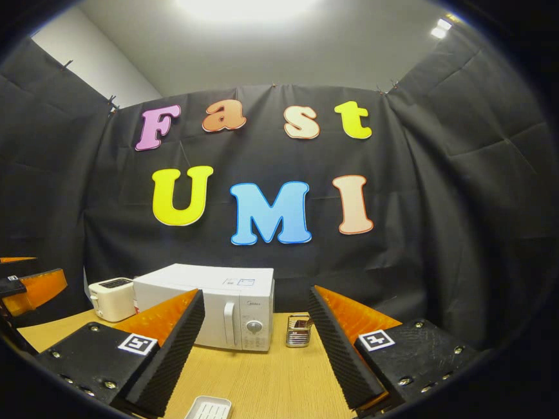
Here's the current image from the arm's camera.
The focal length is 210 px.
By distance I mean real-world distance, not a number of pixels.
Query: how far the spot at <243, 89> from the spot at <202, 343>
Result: 1.337 meters
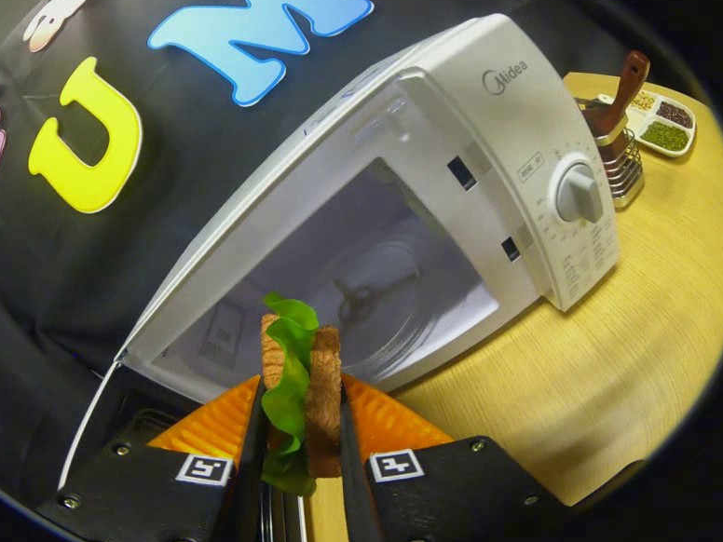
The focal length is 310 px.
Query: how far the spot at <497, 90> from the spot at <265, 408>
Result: 0.177 meters
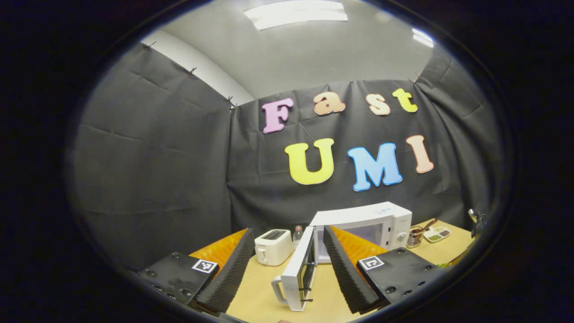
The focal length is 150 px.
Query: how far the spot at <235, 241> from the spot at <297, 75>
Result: 2.847 meters
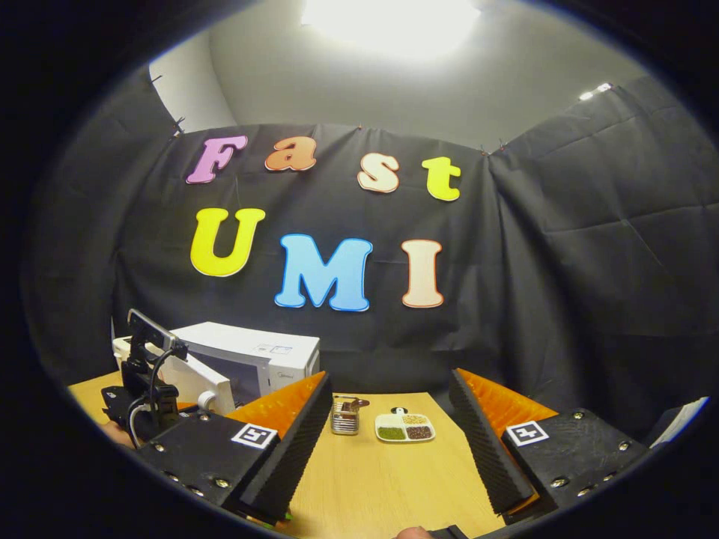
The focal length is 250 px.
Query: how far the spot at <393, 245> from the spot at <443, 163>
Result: 0.560 meters
